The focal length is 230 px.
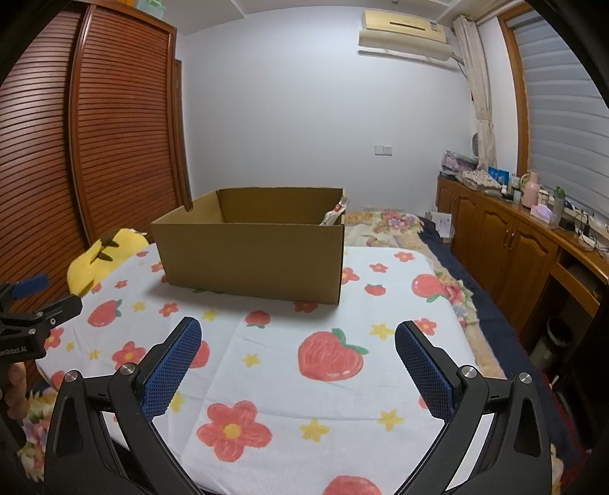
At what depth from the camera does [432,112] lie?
5.473 feet

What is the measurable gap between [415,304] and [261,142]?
2118mm

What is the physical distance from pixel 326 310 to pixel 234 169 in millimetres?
2179

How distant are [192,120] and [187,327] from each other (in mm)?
2563

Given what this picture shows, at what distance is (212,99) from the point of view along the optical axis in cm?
185.1

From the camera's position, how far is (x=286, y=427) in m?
0.17

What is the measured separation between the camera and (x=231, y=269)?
0.34 meters

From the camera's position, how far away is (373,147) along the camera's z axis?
6.339 ft

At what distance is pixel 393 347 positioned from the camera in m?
0.25

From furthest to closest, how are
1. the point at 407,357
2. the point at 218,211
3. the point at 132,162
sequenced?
the point at 132,162 > the point at 218,211 > the point at 407,357

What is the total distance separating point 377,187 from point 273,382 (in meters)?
2.18

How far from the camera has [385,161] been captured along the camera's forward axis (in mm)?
1979

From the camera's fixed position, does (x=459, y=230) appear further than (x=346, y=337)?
Yes

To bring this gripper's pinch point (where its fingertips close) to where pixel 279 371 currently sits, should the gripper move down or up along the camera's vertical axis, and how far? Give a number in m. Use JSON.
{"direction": "down", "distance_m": 0.094}

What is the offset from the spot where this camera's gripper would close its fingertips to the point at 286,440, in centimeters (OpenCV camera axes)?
(-1.2, 13.1, 3.0)

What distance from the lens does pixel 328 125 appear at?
6.210ft

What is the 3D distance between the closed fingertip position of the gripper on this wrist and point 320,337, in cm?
16.6

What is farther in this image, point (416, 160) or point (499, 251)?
point (416, 160)

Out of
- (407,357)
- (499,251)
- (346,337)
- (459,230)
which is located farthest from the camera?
(459,230)

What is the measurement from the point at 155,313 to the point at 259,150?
2065 mm

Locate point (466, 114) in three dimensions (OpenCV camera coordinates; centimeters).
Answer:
(167.7, -137.3, 158.2)

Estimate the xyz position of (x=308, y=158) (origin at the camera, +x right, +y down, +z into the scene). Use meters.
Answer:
(0.093, -0.874, 2.065)

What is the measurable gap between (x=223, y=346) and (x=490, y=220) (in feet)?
5.47

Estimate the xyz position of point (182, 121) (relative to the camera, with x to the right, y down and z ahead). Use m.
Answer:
(-1.180, -1.333, 1.901)

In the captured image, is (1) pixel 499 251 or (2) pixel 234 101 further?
(2) pixel 234 101

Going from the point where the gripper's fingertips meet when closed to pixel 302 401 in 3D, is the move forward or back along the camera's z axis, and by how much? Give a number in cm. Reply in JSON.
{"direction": "forward", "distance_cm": 6.9}

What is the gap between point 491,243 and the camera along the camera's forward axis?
3.762ft
